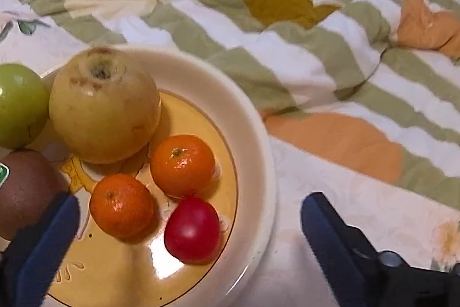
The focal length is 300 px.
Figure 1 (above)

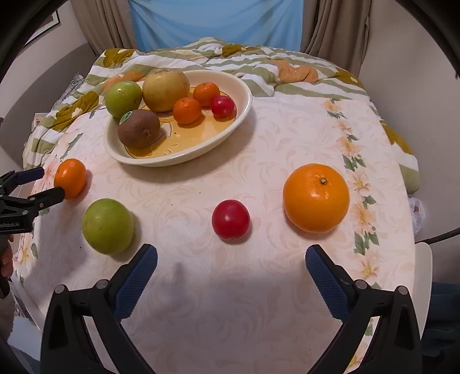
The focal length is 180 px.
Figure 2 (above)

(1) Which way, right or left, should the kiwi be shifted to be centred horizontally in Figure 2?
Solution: right
